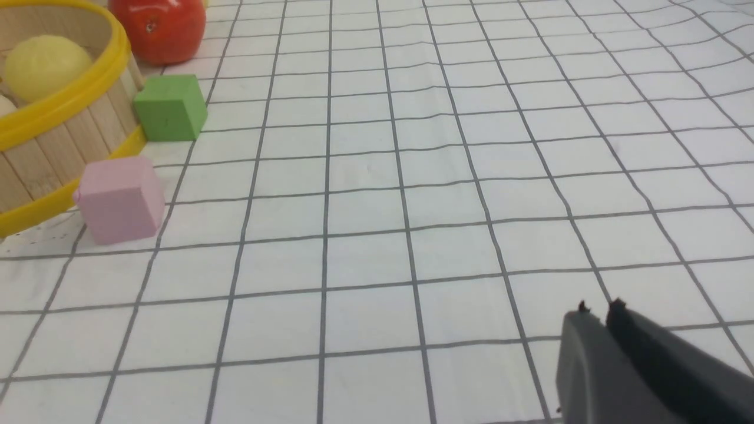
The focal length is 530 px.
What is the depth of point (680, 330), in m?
0.25
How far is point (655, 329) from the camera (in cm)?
9.8
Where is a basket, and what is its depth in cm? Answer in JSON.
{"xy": [52, 142], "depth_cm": 31.4}
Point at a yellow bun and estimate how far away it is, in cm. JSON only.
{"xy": [44, 64], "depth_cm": 36.2}
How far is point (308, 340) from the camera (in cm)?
25.8
